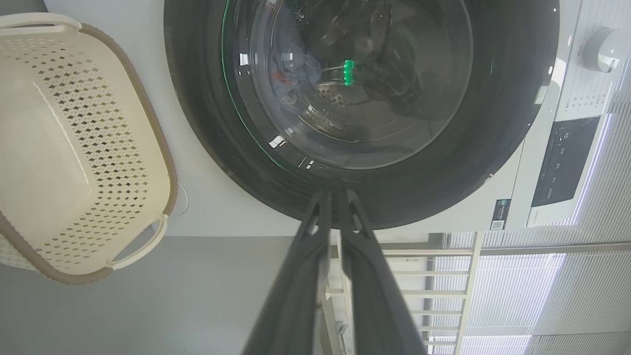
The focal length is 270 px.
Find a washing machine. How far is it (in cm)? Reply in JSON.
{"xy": [400, 77], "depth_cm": 41.1}
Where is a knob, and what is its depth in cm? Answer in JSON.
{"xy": [606, 49], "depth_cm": 36.2}
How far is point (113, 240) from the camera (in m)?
0.387
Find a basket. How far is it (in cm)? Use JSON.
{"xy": [81, 177], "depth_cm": 44.3}
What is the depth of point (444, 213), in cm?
46.4
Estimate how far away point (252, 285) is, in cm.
107.8
